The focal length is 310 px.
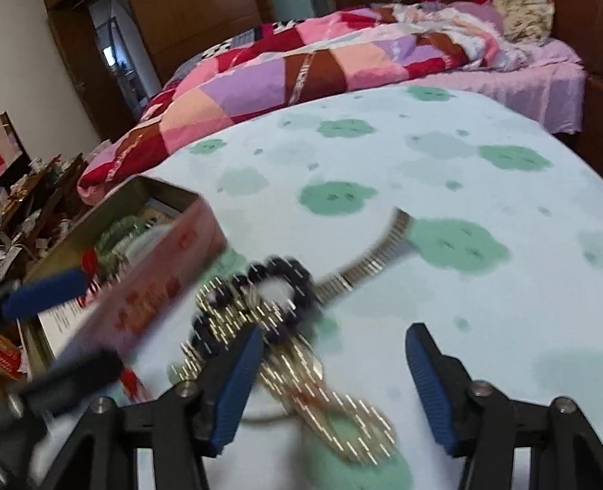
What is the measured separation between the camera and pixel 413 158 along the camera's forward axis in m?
0.256

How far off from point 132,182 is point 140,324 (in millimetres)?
180

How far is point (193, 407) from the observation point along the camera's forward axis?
0.236 ft

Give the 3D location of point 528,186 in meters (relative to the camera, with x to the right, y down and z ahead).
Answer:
(0.178, -0.048, 0.190)

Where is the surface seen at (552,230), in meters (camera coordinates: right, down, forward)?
(0.171, -0.011, 0.158)

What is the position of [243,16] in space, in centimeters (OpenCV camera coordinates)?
(-64.3, -230.3, 243.5)

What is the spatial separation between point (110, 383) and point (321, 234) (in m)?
0.171

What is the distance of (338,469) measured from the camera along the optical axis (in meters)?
0.114

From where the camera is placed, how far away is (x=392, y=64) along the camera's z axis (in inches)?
31.79

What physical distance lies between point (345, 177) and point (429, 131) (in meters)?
0.107

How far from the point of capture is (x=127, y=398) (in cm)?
16.7

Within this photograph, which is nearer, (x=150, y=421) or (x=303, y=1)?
(x=150, y=421)

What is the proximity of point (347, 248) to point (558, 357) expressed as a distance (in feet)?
0.499

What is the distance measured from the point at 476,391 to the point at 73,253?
0.358 metres

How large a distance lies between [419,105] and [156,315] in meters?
0.349

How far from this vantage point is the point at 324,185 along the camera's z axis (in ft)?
0.869

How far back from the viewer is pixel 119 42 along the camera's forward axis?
10.220ft

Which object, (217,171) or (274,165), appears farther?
(217,171)

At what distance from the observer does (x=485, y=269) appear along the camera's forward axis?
16.2 cm

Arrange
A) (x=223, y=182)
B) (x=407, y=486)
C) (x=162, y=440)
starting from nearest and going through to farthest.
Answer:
1. (x=162, y=440)
2. (x=407, y=486)
3. (x=223, y=182)

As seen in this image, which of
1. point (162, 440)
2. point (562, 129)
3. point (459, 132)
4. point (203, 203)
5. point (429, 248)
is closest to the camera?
point (162, 440)

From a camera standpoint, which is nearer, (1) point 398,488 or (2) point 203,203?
(1) point 398,488

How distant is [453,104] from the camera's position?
0.303 meters
